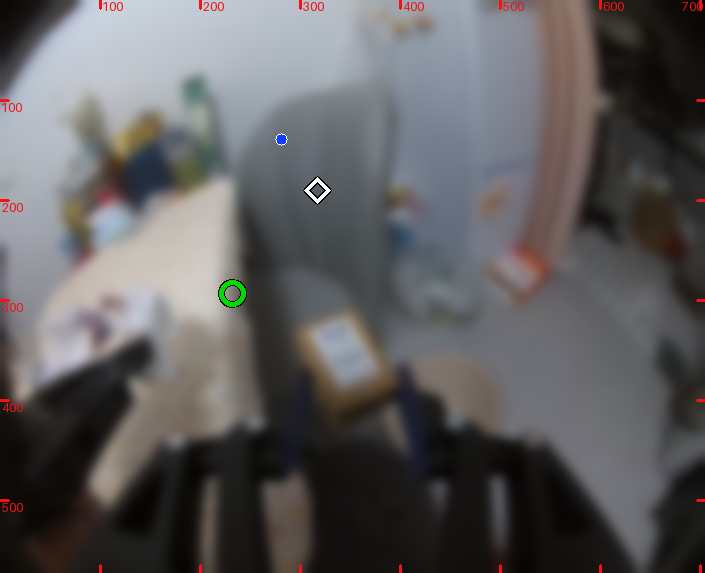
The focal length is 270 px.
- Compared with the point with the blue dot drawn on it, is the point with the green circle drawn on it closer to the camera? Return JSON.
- {"result": true}
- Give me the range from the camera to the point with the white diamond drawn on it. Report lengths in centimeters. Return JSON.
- {"result_cm": 58.8}
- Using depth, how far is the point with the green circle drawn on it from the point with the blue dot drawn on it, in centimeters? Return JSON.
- {"result_cm": 48.2}
